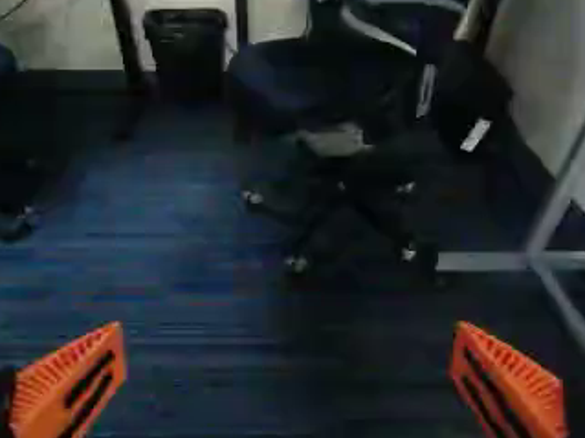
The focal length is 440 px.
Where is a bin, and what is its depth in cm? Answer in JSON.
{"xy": [186, 52], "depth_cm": 200.9}
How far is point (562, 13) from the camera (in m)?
1.560
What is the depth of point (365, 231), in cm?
150.9
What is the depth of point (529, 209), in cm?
159.4
